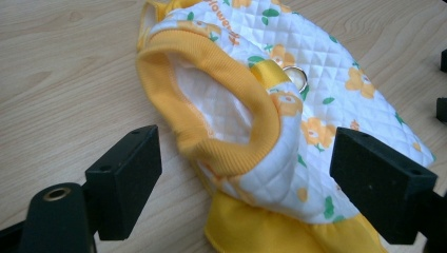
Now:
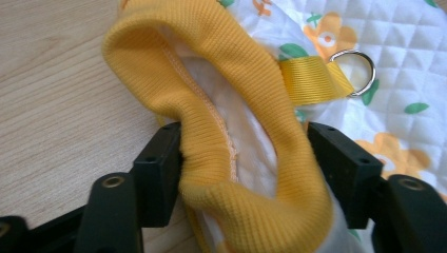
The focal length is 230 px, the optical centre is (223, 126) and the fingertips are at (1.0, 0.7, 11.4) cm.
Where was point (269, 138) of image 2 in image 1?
[248, 110]
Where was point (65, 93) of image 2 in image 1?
[103, 93]
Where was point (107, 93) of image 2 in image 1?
[131, 93]
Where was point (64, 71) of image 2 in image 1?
[101, 79]
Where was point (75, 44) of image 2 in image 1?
[107, 61]
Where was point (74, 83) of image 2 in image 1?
[108, 87]
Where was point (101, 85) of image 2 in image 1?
[127, 88]
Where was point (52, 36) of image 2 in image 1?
[90, 56]
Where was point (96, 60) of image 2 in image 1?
[123, 72]
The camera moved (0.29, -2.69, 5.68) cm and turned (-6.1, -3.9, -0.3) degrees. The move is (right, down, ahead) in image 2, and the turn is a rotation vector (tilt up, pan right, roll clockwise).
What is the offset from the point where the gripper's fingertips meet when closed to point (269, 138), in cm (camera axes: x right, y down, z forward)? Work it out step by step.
Match in image 1: (248, 110)
Lens distortion: small
Without the rotation = (248, 110) rotated by (6.1, 3.9, 0.3) degrees = (265, 85)
Shift in y = 85 - 138 = -53 px
Pixels from centre = 85 - 126 = -41 px
Depth = (focal length * move down - pixels from centre * move ahead) / shift = (230 * (-2.69) - (-41) * 5.68) / (-53) = (-618.7 - (-232.88)) / (-53) = -385.82 / (-53) = 7.3 cm
Right of the camera = (x - centre x) * depth / focal length = (269 - 223) * 7.3 / 230 = 1.5 cm
Down from the camera = (y - centre y) * depth / focal length = (138 - 126) * 7.3 / 230 = 0.4 cm
Offset = (right, down, depth) - fingertips = (1.5, 0.4, 7.3) - (1.0, 0.7, 11.4) = (0.5, -0.3, -4.1) cm
If I closed now, would that point be between the fingertips? maybe
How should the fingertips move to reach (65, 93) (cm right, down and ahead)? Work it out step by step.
Match in image 1: (103, 93)
Lens distortion: small
Without the rotation = (103, 93) rotated by (6.1, 3.9, 0.3) degrees = (120, 68)
Shift in x = 120 - 65 = 55 px
Pixels from centre = 120 - 223 = -103 px
Depth = (focal length * move right - pixels from centre * move ahead) / shift = (230 * 0.29 - (-103) * 5.68) / 55 = (66.7 - (-585.04)) / 55 = 651.74 / 55 = 11.8 cm
Right of the camera: about -8.2 cm
Down from the camera: about -1.8 cm
Offset = (right, down, depth) - fingertips = (-8.2, -1.8, 11.8) - (1.0, 0.7, 11.4) = (-9.2, -2.5, 0.4) cm
If I closed now, would that point be between the fingertips? no
